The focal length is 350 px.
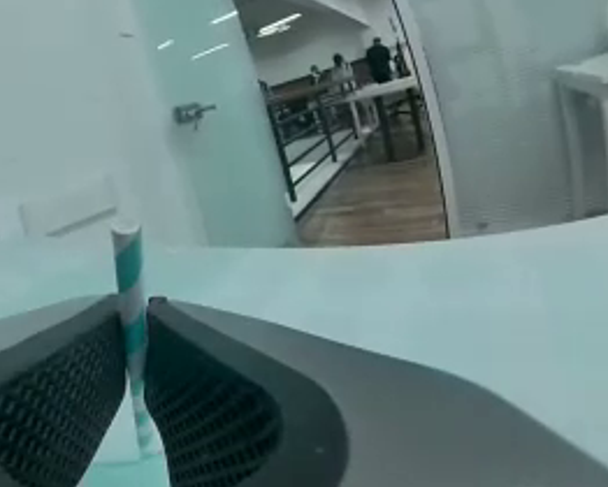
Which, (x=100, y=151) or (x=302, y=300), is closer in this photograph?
(x=302, y=300)

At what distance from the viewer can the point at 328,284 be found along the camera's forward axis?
43.6 centimetres

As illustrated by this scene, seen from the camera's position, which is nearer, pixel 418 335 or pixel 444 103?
pixel 418 335

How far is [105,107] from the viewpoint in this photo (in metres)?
1.039

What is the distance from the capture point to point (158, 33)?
125.4cm

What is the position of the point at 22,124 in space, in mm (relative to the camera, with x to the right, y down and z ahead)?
(-805, -311, 757)

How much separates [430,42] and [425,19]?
11.1 centimetres

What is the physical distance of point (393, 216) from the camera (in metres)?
2.657

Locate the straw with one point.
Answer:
(131, 277)

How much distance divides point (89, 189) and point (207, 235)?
650 millimetres

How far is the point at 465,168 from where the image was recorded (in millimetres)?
1838

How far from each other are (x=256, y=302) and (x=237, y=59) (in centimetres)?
177.3

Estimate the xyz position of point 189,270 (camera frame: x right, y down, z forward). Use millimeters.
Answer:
(-164, 45, 522)

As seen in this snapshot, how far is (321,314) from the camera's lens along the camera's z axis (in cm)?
38.8

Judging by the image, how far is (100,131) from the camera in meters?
1.028

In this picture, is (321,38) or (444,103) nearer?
(444,103)

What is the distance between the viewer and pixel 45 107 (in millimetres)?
821

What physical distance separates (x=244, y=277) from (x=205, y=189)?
3.838ft
